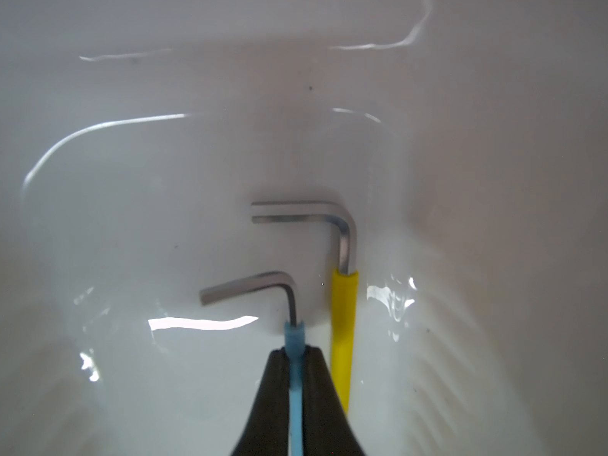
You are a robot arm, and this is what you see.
To aim the arm at the blue hex key seen at (294, 332), jog it 0.1 cm right and 1.7 cm up.
